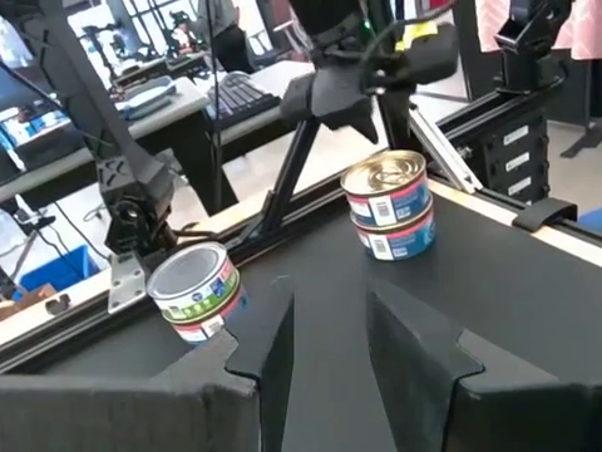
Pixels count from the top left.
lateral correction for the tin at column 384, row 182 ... right
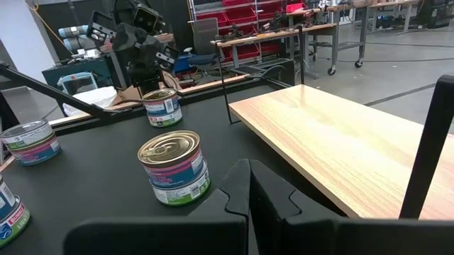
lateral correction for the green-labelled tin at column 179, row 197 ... left
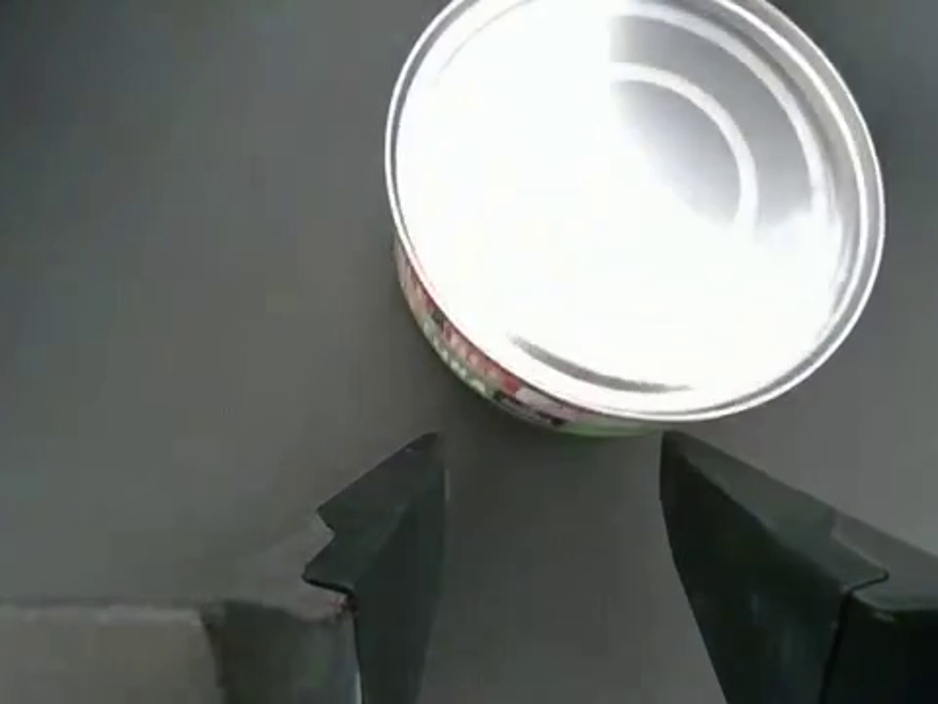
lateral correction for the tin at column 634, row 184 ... right
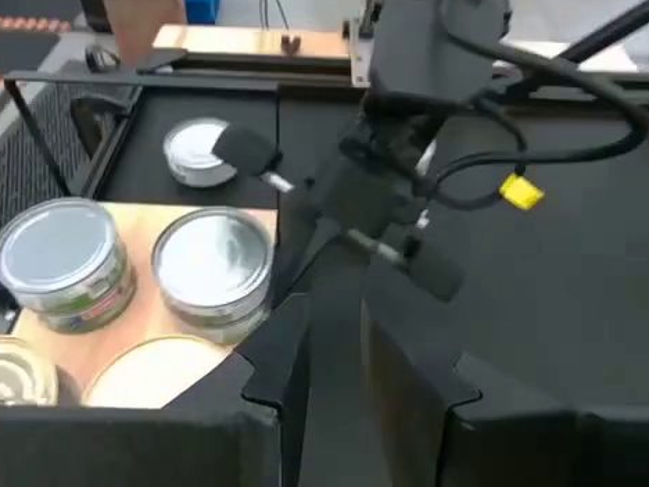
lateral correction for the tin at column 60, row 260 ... left
